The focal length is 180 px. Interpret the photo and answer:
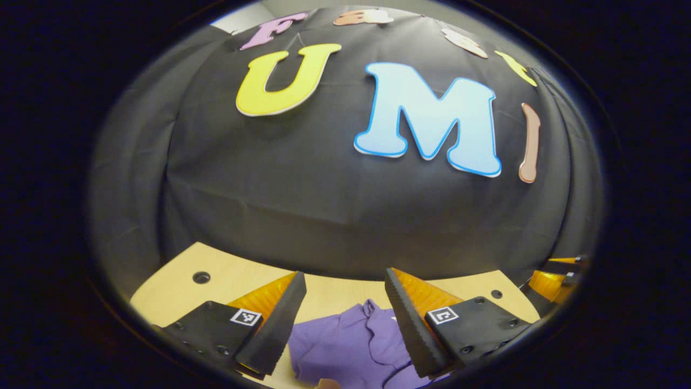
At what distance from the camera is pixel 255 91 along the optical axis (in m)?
0.398

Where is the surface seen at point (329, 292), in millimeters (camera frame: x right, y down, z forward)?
(-40, 278, 387)

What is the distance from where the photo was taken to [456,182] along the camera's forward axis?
375 mm

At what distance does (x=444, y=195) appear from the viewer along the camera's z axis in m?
0.389

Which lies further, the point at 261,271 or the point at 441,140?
the point at 261,271

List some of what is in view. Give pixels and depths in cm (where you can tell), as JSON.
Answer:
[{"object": "purple garment", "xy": [345, 346]}, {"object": "light wooden table", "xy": [227, 275], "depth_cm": 35.4}, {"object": "black cloth wall", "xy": [334, 216], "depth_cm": 43.4}]

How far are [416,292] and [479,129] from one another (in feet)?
1.578

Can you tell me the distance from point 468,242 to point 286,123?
664mm

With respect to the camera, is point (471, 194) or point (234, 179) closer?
point (471, 194)

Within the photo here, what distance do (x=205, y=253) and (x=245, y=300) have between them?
54.5cm

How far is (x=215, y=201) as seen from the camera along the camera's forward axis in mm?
486

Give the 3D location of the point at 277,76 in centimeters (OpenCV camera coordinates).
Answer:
(-21.6, -44.1, 38.5)

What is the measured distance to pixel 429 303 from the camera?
0.234 feet

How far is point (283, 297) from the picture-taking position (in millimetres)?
84

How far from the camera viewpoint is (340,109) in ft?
1.206

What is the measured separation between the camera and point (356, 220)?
1.414ft

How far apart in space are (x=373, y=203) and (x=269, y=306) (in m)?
0.363
